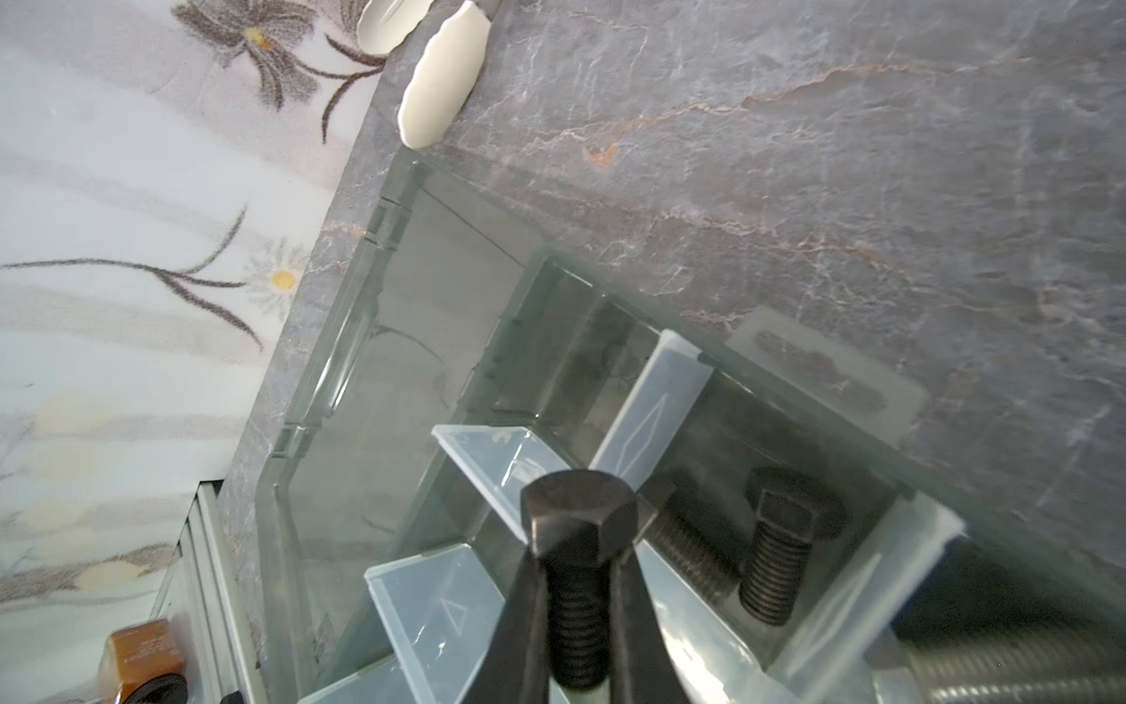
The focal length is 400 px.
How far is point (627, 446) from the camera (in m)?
0.125
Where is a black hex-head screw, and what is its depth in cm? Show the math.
Position in the image: (799, 509)
Edges: (739, 596), (811, 477)
Size in pixels = √((811 − 739)² + (596 − 477)²) = 139 px
Actual size ≈ 4.1 cm
Distance = focal length × actual size ÷ size in pixels = 400 × 4.1 ÷ 139 = 11.8 cm
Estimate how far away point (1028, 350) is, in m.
0.109
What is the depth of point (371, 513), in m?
0.263
